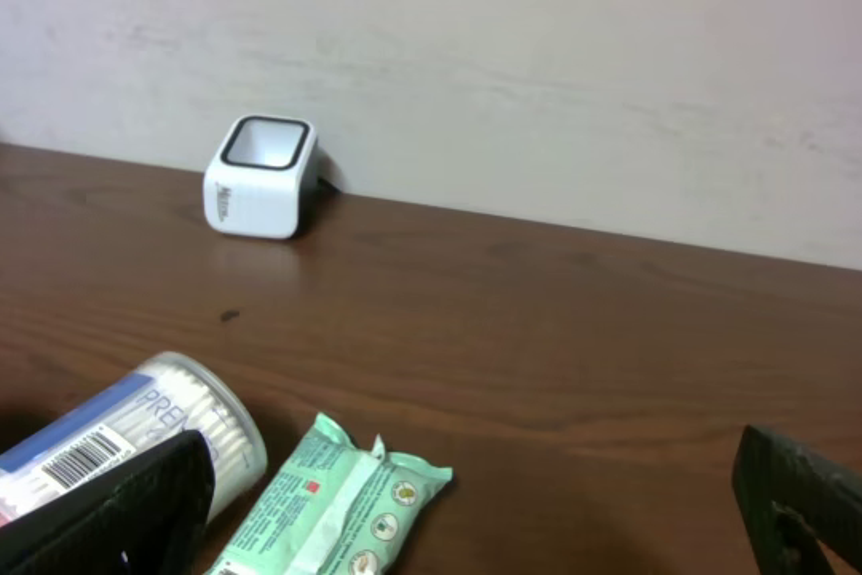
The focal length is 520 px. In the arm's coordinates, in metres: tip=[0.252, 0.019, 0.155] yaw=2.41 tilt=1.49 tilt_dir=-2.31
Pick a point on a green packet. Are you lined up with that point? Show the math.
Green packet: pixel (326, 526)
Spot straight below the gripper: below the picture
Gap right in the picture ≈ -0.049 m
Gap up in the picture ≈ 0.081 m
Picture right, in the arm's axes = (cos(yaw), sin(yaw)) = (cos(2.41), sin(2.41)) = (-0.744, 0.668)
Picture up, in the arm's axes = (-sin(yaw), cos(yaw)) = (-0.668, -0.744)
Move = gap right · picture right + gap up · picture up = -0.049 · (-0.744, 0.668) + 0.081 · (-0.668, -0.744) = (-0.018, -0.093) m
Target = tip + move = (0.252, 0.019) + (-0.018, -0.093) = (0.234, -0.074) m
Distance to move = √((-0.018)² + (-0.093)²) = 0.095 m
Lined up (within 0.02 m)? 0.095 ≥ 0.02, so no
